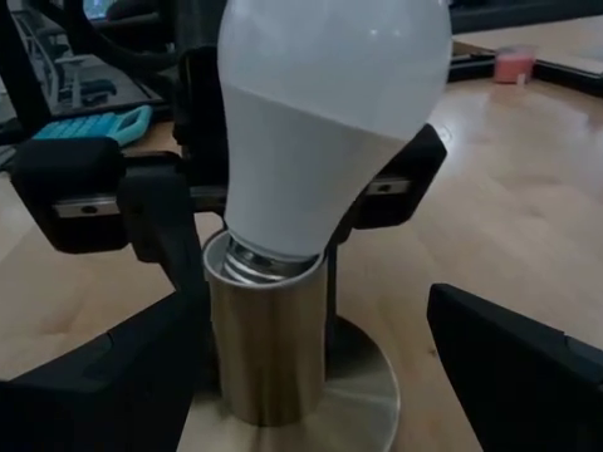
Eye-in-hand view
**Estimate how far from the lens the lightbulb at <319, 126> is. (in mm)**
95 millimeters.

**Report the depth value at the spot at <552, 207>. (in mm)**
287 millimeters.

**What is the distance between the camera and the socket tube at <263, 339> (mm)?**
128 millimeters.

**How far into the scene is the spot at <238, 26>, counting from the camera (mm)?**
94 millimeters.

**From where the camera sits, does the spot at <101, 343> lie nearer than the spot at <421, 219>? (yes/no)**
Yes.

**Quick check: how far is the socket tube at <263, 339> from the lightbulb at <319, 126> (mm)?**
70 millimeters.

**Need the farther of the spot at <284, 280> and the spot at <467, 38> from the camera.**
The spot at <467, 38>.

